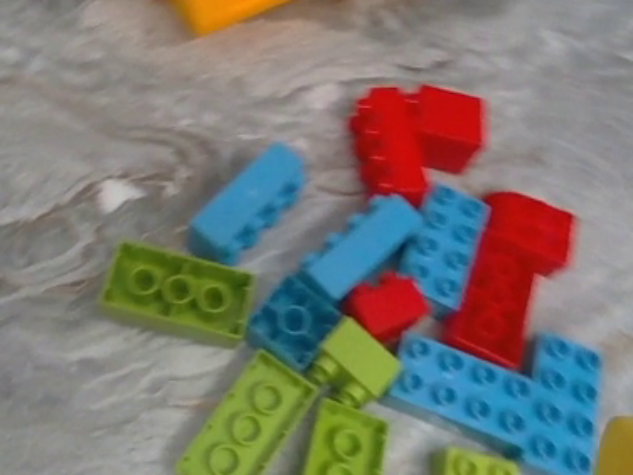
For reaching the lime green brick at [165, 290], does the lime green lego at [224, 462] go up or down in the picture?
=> up
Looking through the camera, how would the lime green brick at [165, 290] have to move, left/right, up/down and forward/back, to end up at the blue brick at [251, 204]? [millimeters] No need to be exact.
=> right by 38, up by 38 and forward by 14
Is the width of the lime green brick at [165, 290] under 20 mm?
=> No.
